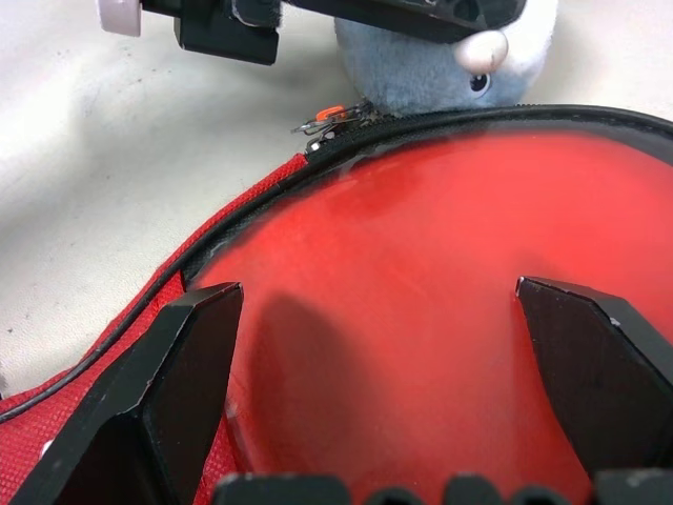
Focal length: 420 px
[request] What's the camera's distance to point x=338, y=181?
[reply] Close to 12.5 cm.
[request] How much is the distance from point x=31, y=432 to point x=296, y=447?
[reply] That's roughly 6.7 cm.
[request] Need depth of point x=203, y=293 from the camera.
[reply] Approximately 8.8 cm.
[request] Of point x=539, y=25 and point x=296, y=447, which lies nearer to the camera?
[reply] Pretty sure it's point x=296, y=447.
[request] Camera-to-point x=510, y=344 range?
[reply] 9.6 cm or so.
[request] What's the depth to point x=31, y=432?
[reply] Approximately 10.1 cm.
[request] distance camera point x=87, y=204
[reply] I'd say 15.7 cm.
